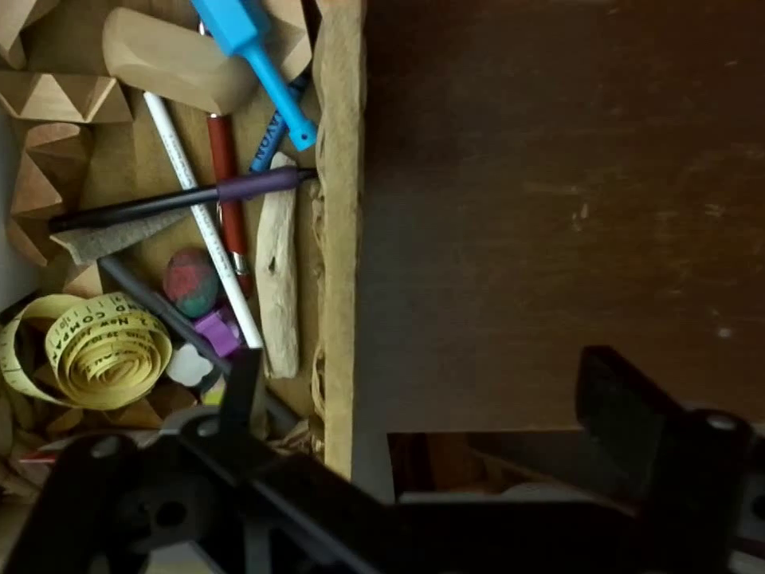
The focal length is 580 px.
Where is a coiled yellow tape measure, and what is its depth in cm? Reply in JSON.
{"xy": [106, 340], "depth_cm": 28.7}
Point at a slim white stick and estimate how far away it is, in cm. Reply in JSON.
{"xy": [155, 104], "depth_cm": 26.9}
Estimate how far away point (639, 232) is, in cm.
29.3
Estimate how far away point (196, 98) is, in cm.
26.2
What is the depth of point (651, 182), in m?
0.28
